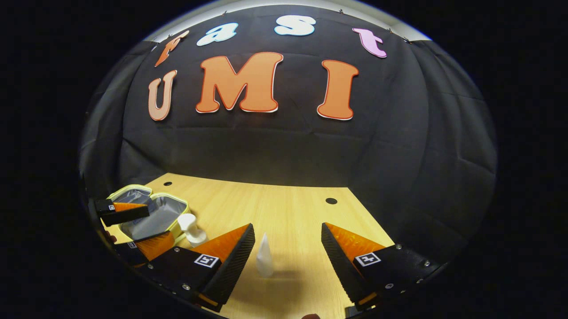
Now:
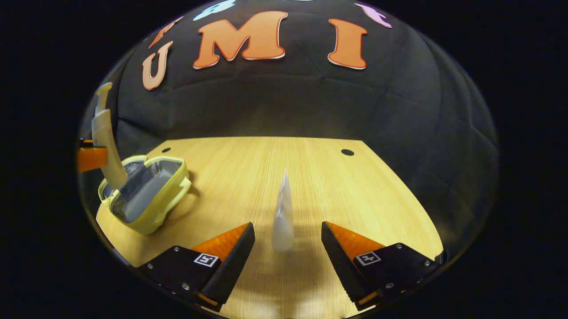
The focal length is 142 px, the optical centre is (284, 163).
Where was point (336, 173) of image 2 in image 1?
[317, 221]
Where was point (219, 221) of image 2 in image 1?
hidden
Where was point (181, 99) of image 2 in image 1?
[185, 140]
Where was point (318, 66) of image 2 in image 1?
[307, 120]
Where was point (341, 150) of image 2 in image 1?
[326, 199]
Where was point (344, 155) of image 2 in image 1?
[328, 204]
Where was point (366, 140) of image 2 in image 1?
[351, 187]
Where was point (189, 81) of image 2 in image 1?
[192, 123]
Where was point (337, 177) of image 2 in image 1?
[318, 225]
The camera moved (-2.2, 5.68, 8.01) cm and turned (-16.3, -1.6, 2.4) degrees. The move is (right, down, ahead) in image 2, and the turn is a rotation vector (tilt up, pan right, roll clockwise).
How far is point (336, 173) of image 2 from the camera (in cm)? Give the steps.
Same point in image 1: (317, 221)
Lens distortion: too large to triangulate
Estimated depth ≈ 40.6 cm
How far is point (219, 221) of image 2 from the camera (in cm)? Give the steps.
Same point in image 1: hidden, so can't triangulate
Estimated depth ≈ 25.6 cm
